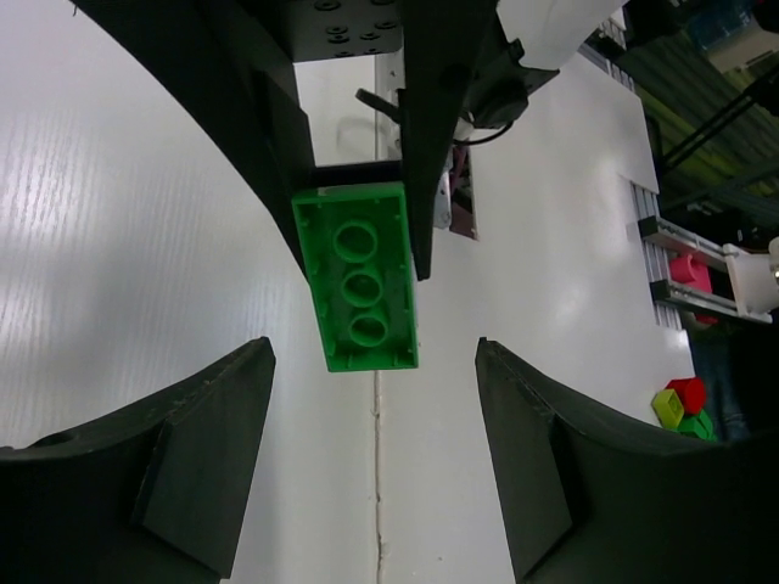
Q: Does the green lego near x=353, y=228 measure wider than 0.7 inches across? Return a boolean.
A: True
